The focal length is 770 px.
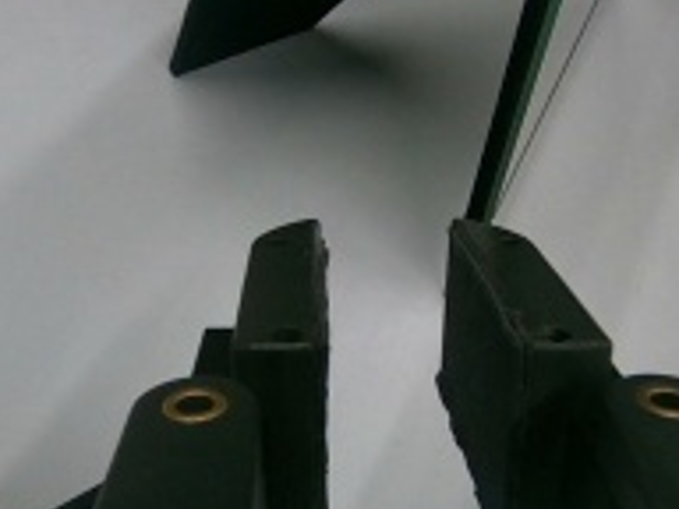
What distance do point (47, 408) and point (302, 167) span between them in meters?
0.09

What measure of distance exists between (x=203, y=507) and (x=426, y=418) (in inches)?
4.36

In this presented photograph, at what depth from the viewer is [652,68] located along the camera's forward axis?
0.26m

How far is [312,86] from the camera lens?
8.39 inches

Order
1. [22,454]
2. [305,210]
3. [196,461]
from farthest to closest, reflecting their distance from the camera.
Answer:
[305,210]
[22,454]
[196,461]

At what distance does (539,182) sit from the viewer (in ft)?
0.71

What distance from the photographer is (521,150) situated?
21.8 centimetres

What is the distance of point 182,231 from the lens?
17.6 centimetres

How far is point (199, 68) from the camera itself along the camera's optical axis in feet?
0.67

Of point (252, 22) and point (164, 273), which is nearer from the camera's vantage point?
point (164, 273)

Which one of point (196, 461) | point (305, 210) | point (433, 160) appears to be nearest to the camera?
point (196, 461)

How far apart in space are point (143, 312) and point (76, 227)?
25 mm

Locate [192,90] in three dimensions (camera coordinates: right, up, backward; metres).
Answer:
(-0.038, 0.042, -0.201)

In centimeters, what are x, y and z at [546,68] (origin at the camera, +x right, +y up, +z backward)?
(6.4, 5.7, -24.4)

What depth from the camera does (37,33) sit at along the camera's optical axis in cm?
19.6

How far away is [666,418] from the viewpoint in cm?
7.2

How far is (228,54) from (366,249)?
0.219 ft

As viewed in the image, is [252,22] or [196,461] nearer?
[196,461]

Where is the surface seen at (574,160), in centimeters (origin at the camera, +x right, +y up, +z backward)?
(6.8, 2.7, -22.6)

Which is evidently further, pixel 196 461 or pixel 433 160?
pixel 433 160

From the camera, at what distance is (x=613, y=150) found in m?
0.23

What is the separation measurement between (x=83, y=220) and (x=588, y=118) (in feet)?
0.50

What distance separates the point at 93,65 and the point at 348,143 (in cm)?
6.7
